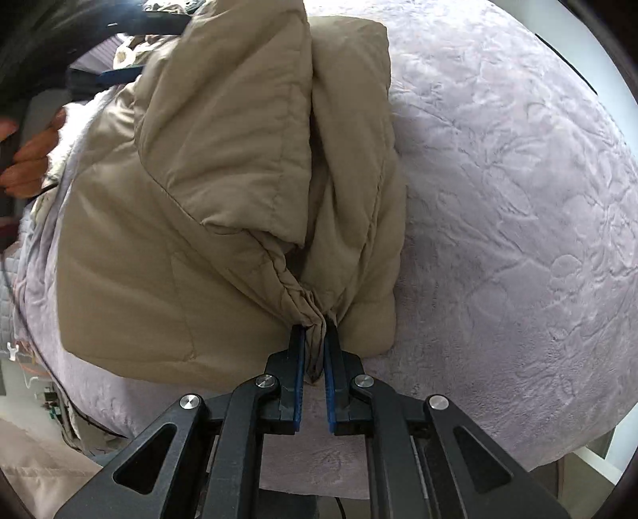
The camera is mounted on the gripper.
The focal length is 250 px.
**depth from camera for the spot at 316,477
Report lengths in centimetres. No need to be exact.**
~14 cm

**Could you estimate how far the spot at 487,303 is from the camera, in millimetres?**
~129 mm

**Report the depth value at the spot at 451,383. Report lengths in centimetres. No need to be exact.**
~13 cm

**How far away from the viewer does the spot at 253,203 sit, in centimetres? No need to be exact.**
~10 cm

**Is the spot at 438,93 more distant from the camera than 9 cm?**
yes

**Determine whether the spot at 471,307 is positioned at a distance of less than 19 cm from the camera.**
yes

